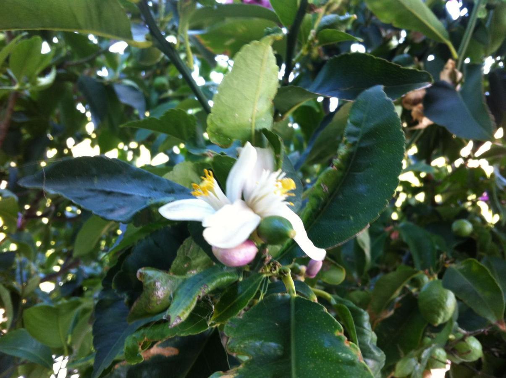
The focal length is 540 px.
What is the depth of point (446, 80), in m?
0.403
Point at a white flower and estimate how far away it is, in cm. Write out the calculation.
Pixel: (242, 203)
Edge pixels: (160, 207), (291, 204)
Size in pixels = sqrt((291 - 160)^2 + (207 - 204)^2) = 131 px
True size ≈ 5.3 cm
Distance from the camera = focal length * true size / size in pixels = 540 * 5.3 / 131 = 21.8 cm
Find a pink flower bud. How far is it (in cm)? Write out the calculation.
Pixel: (236, 254)
Edge pixels: (216, 257), (257, 251)
Size in pixels = sqrt((257 - 216)^2 + (257 - 251)^2) = 41 px
True size ≈ 1.6 cm
Distance from the camera = focal length * true size / size in pixels = 540 * 1.6 / 41 = 21.1 cm
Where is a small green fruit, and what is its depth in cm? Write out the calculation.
Pixel: (436, 303)
Edge pixels: (431, 281), (441, 323)
Size in pixels = sqrt((441 - 431)^2 + (323 - 281)^2) = 43 px
True size ≈ 2.7 cm
Distance from the camera = focal length * true size / size in pixels = 540 * 2.7 / 43 = 33.9 cm
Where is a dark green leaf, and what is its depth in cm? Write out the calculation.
Pixel: (106, 187)
Edge pixels: (24, 177), (189, 195)
Size in pixels = sqrt((189 - 24)^2 + (195 - 177)^2) = 166 px
True size ≈ 7.3 cm
Distance from the camera = focal length * true size / size in pixels = 540 * 7.3 / 166 = 23.7 cm
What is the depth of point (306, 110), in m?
0.446
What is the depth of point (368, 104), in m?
0.248
